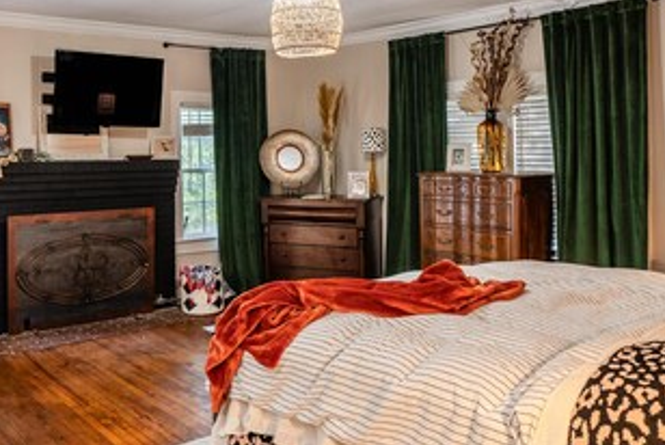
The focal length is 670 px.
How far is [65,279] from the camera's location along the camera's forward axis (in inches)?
211

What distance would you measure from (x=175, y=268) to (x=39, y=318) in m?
1.40

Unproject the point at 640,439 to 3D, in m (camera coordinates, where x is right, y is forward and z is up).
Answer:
(0.68, 1.73, -0.48)

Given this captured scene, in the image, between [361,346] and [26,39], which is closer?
[361,346]

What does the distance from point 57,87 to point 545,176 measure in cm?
390

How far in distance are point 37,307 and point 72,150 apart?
1.34m

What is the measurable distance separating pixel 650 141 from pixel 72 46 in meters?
4.42

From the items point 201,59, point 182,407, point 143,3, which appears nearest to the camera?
point 182,407

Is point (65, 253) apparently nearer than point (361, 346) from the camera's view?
No

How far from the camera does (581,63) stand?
5012mm

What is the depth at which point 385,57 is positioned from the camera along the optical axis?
21.1ft

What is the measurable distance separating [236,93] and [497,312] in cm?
429

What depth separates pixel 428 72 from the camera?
19.6 feet

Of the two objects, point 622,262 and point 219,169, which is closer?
point 622,262

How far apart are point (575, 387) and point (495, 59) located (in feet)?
13.2

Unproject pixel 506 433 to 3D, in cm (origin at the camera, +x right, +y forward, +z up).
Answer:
(43, 190, -53)

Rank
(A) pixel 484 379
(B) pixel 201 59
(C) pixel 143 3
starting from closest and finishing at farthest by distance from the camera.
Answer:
(A) pixel 484 379 < (C) pixel 143 3 < (B) pixel 201 59

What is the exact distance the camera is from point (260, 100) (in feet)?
21.8

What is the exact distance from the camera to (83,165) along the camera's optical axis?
525cm

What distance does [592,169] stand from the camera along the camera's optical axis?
5.00 meters

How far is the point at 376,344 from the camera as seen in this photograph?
2350 mm

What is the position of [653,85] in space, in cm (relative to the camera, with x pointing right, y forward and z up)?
(209, 481, 94)

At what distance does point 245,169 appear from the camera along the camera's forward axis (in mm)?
6533
